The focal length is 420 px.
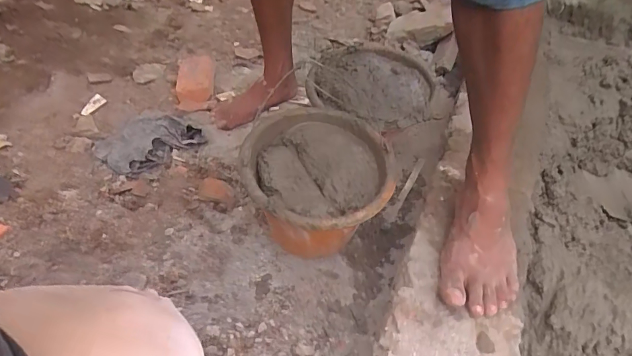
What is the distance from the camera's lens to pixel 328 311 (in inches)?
25.30

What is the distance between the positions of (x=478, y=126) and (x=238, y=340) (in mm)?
461

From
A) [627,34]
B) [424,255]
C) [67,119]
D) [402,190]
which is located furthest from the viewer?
[627,34]

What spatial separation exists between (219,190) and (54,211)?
290mm

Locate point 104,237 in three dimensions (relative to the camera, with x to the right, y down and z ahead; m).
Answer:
(-0.364, 0.103, 0.727)

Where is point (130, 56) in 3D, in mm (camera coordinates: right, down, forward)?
(-482, -315, 1100)

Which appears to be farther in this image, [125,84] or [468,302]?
[125,84]

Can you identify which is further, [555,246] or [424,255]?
[555,246]

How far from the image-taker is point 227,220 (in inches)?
29.98

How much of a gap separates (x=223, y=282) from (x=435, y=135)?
568 mm

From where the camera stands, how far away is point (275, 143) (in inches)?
28.23

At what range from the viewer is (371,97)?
767mm

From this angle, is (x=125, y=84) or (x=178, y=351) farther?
(x=125, y=84)

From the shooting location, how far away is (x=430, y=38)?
1.186m

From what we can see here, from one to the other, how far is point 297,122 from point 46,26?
2.759 feet

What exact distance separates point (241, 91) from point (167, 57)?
0.270 m

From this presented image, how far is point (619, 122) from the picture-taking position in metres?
1.011

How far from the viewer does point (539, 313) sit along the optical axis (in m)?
0.632

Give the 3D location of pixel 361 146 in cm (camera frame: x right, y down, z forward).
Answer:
(7.6, -5.3, 71.4)

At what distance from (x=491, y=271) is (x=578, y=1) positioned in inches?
40.23

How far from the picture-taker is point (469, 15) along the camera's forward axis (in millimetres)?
508

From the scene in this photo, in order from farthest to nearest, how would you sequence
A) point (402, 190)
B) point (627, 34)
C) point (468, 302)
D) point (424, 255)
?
1. point (627, 34)
2. point (402, 190)
3. point (424, 255)
4. point (468, 302)

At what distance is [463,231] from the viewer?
54.5 cm
